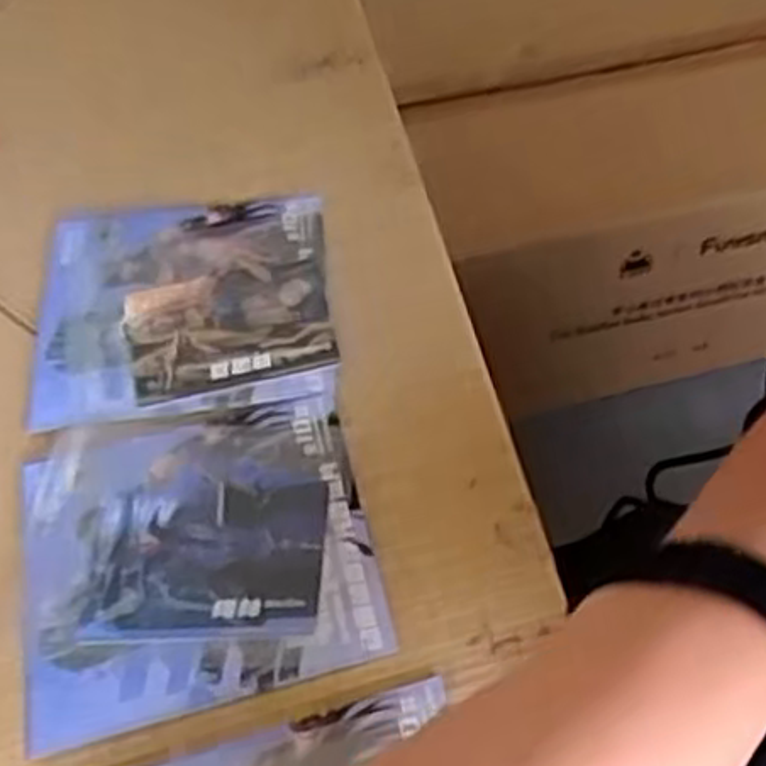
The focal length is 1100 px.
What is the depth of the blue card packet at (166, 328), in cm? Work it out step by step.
Endpoints: (35, 329), (336, 329)
True size ≈ 14.5 cm
Size in the image = 336 - 35 = 301 px
Depth = focal length × true size / size in the image = 1100 × 14.5 / 301 = 53.0 cm
